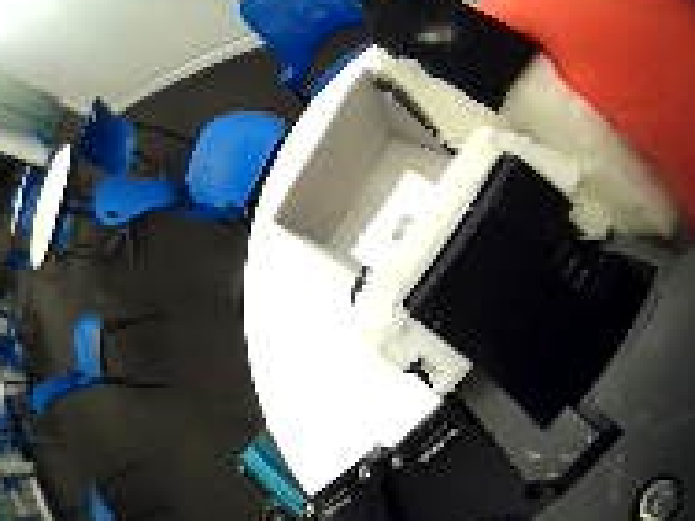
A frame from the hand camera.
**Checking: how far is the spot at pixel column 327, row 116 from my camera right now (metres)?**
Estimated at 0.49 m.

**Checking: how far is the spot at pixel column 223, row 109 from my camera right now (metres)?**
Estimated at 1.98 m.

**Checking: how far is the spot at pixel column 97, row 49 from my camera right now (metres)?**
Estimated at 1.69 m.

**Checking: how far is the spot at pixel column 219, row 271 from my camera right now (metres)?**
Estimated at 1.64 m.

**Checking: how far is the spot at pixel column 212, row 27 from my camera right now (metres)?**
Estimated at 1.80 m.

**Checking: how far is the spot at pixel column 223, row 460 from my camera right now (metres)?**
Estimated at 1.36 m.

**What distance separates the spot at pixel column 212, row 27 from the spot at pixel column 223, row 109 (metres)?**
Just about 0.85 m.

